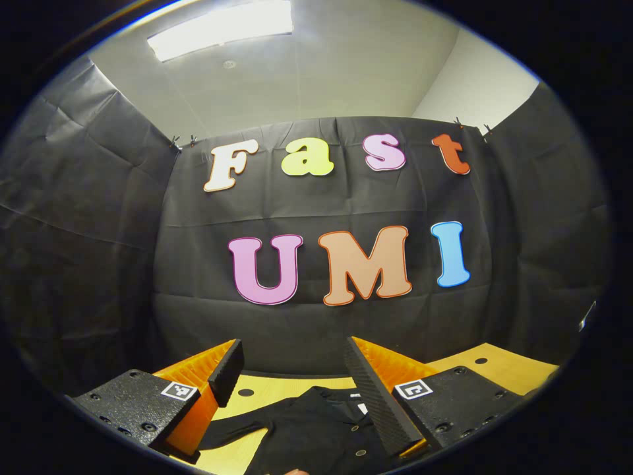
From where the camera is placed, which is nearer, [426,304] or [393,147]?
[426,304]

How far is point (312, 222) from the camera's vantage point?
790 millimetres

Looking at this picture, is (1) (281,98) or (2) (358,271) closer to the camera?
(2) (358,271)

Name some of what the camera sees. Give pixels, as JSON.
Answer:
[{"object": "table", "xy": [493, 373]}]

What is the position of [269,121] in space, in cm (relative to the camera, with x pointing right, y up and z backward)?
(-55.5, 167.2, -222.6)

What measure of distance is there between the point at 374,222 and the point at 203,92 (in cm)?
241.6

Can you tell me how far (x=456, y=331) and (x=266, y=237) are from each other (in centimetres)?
88.3

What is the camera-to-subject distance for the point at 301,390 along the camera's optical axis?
1.699ft

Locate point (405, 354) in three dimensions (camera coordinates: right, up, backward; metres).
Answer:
(0.351, -0.493, -0.621)

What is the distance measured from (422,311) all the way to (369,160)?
0.731m

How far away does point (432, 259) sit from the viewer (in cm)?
72.2

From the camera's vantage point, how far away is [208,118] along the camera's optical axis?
77.03 inches

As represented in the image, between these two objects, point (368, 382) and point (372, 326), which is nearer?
point (368, 382)

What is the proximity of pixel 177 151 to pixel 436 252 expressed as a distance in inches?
59.17

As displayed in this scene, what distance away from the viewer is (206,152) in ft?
3.195

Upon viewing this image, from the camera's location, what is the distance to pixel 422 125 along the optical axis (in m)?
0.903

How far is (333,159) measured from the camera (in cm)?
87.2

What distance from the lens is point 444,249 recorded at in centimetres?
72.2
